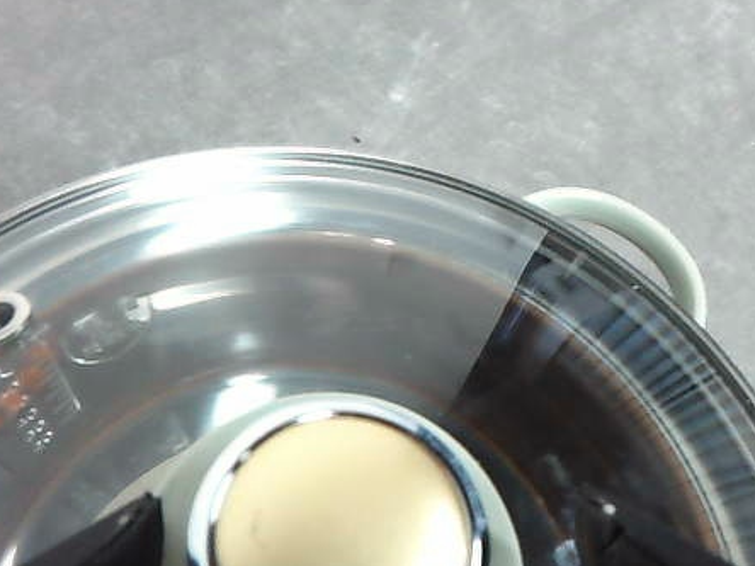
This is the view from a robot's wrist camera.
Compared with the fingertips, the knob at column 342, row 537 sits off to the side by four millimetres to the left.
In the tool frame, the pot at column 628, row 233 is offset from the fingertips by eighty-two millimetres to the right, twenty-four millimetres up and one hundred twenty-seven millimetres forward.
